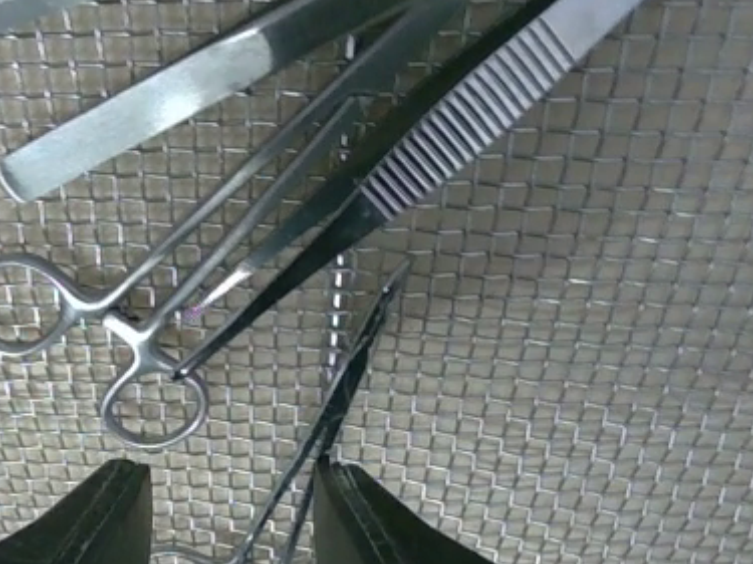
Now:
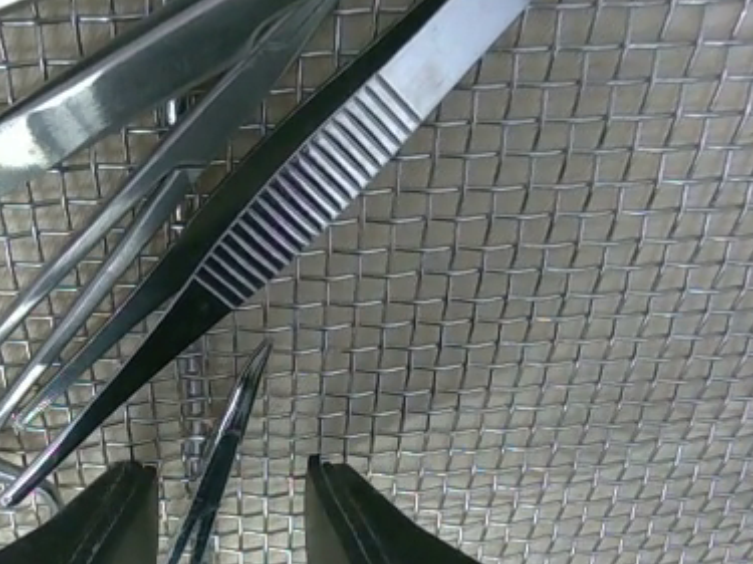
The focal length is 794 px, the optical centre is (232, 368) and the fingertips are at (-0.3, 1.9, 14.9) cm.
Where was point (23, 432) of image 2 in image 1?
[183, 330]
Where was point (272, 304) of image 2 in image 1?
[417, 228]
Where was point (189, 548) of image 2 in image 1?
[314, 454]
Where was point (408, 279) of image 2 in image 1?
[544, 214]
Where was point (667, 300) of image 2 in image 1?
out of view
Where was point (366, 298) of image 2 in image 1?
[503, 229]
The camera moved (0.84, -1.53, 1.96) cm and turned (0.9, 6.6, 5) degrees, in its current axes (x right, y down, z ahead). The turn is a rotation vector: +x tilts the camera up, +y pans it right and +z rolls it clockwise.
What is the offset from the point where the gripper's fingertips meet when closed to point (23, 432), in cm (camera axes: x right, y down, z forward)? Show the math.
Match in image 1: (183, 330)
Lens distortion: small
Corrected for the turn = (183, 330) rotated by (-0.9, -6.6, -5) degrees = (88, 351)
Shift in y = 351 − 432 = -81 px
Pixels from centre = 351 − 368 = -17 px
Depth = (focal length × move down − pixels from centre × move ahead) ÷ shift = (794 × (-1.53) − (-17) × 1.96) ÷ (-81) = (-1214.82 − (-33.32)) ÷ (-81) = -1181.5 ÷ (-81) = 14.6 cm
Right of the camera = (x − centre x) × depth ÷ focal length = (23 − 232) × 14.6 ÷ 794 = -3.8 cm
Down from the camera = (y − centre y) × depth ÷ focal length = (432 − 368) × 14.6 ÷ 794 = 1.2 cm
Offset = (right, down, depth) − fingertips = (-3.8, 1.2, 14.6) − (-0.3, 1.9, 14.9) = (-3.5, -0.7, -0.3) cm
Would closing now pinch that exact spot? maybe
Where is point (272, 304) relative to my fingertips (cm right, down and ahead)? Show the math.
Match in image 1: (417, 228)
Lens distortion: small
Corrected for the turn = (417, 228) rotated by (-0.9, -6.6, -5) degrees = (310, 232)
Shift in y = 232 − 304 = -72 px
Pixels from centre = 232 − 368 = -136 px
Depth = (focal length × move down − pixels from centre × move ahead) ÷ shift = (794 × (-1.53) − (-136) × 1.96) ÷ (-72) = (-1214.82 − (-266.56)) ÷ (-72) = -948.26 ÷ (-72) = 13.2 cm
Right of the camera = (x − centre x) × depth ÷ focal length = (272 − 232) × 13.2 ÷ 794 = 0.7 cm
Down from the camera = (y − centre y) × depth ÷ focal length = (304 − 368) × 13.2 ÷ 794 = -1.1 cm
Offset = (right, down, depth) − fingertips = (0.7, -1.1, 13.2) − (-0.3, 1.9, 14.9) = (1.0, -3.0, -1.7) cm
Would closing now pinch that exact spot? no
